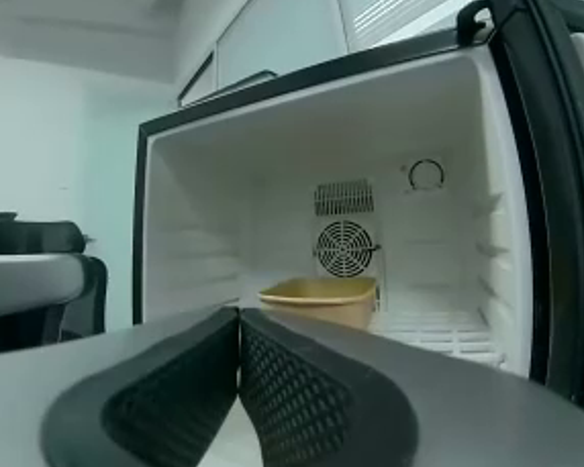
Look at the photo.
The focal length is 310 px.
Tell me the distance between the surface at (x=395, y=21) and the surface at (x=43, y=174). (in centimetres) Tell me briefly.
The surface at (x=43, y=174) lies at a distance from the surface at (x=395, y=21) of about 252.0 centimetres.
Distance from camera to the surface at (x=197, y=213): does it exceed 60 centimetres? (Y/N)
N.
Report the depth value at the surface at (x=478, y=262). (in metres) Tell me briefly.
From where the picture was taken, the surface at (x=478, y=262) is about 0.359 metres away.
